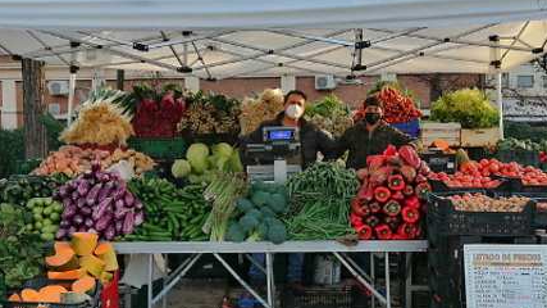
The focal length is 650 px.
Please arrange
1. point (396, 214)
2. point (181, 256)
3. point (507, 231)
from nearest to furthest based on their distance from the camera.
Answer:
point (507, 231)
point (396, 214)
point (181, 256)

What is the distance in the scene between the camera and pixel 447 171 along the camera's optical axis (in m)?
6.94

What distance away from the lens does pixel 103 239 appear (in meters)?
5.76

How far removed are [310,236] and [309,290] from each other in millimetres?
748

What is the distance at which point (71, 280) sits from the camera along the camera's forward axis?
4.89 metres

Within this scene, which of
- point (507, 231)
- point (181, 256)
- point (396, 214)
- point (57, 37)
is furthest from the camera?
point (181, 256)

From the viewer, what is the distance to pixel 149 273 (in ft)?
19.4

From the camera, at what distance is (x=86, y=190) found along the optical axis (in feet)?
19.1

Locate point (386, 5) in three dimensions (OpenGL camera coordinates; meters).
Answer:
(0.94, 1.23, -5.52)

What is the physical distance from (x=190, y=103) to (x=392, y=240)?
3.85 m

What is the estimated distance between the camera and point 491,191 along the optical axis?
5.60 meters

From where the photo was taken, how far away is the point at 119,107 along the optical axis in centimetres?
810

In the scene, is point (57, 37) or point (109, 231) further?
point (57, 37)

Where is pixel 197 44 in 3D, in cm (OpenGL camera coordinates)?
(-106, 154, -921)

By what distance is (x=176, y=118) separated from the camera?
825 cm

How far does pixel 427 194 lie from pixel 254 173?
174cm

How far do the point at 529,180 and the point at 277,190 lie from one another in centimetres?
236

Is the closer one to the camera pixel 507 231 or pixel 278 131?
pixel 507 231

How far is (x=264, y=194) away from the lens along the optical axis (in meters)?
5.83

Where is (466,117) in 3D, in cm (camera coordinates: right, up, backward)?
(248, 47, -850)

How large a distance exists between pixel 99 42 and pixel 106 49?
0.72 metres

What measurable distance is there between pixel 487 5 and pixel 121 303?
16.3 ft

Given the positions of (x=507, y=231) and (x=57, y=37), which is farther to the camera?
(x=57, y=37)
